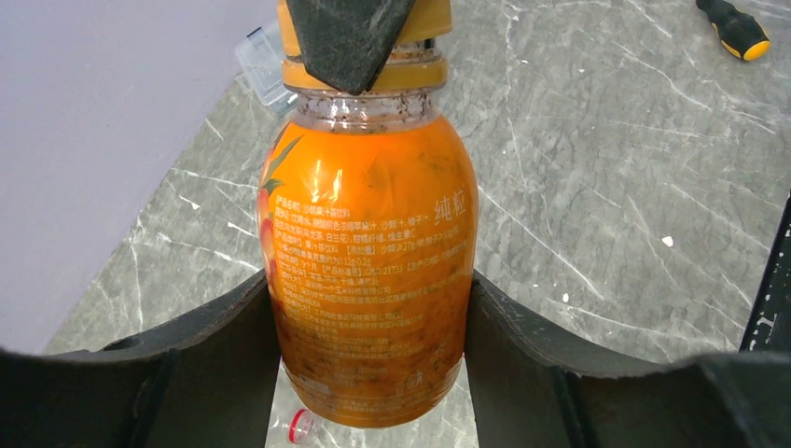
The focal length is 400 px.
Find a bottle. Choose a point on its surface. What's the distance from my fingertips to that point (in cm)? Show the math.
Where the fingertips would meet: at (377, 274), depth ≈ 14.9 cm
Bottle: at (369, 190), depth ≈ 8.9 cm
Ahead = object depth − fingertip depth = 8.9 − 14.9 = -6.0 cm
Right of the fingertips ≈ 0.1 cm
Down from the fingertips ≈ -2.5 cm
Total distance = √(ahead² + right² + down²) = √((-6.0)² + 0.1² + (-2.5)²) = 6.5 cm
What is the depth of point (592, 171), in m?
0.415
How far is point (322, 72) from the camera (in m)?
0.083
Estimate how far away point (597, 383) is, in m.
0.052
